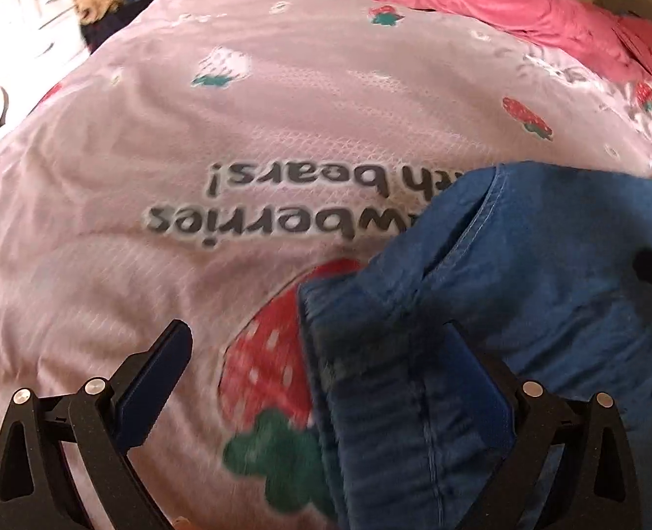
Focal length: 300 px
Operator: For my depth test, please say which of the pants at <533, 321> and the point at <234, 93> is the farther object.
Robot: point at <234, 93>
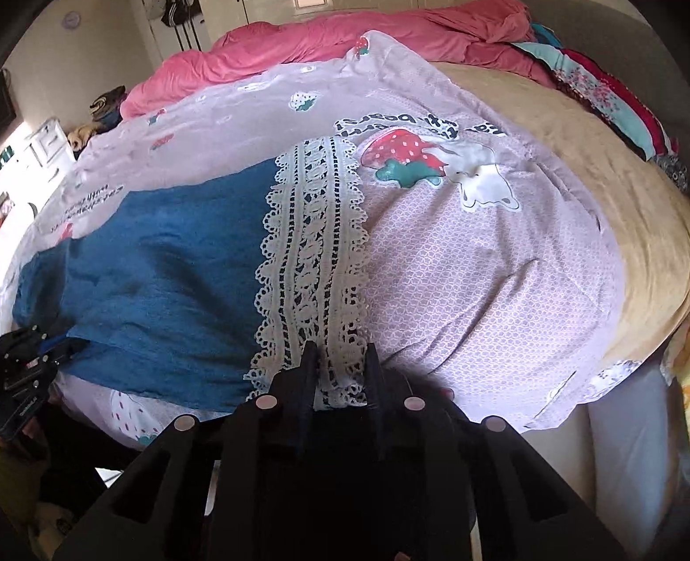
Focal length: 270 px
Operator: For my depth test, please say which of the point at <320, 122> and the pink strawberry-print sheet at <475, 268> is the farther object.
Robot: point at <320, 122>
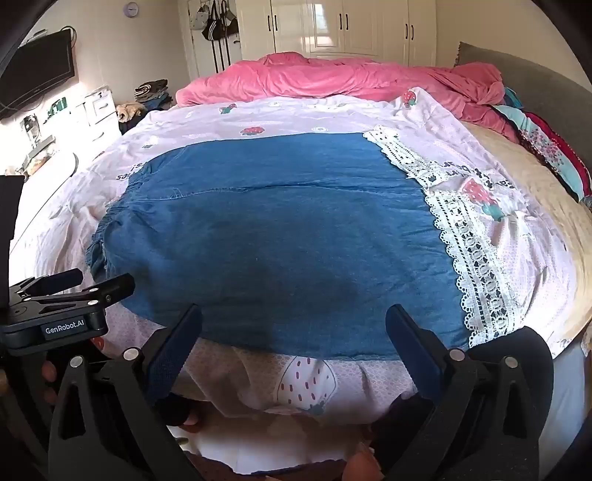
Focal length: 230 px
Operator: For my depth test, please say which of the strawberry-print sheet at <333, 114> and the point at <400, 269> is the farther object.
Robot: strawberry-print sheet at <333, 114>
